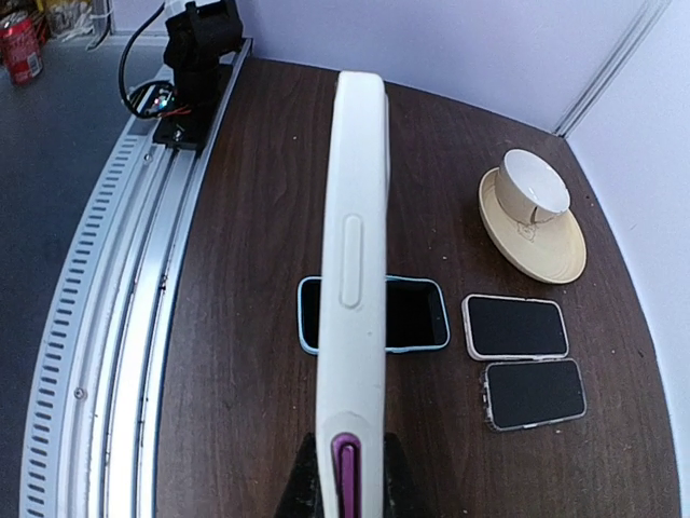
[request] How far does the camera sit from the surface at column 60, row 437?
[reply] 8.4 in or so.
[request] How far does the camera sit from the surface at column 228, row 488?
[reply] 9.6 in or so.
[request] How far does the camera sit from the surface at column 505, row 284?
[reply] 16.9 in or so.
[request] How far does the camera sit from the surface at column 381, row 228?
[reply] 2.7 in or so.
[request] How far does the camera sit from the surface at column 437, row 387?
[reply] 13.3 in or so.
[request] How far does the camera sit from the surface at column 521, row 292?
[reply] 16.9 in or so.
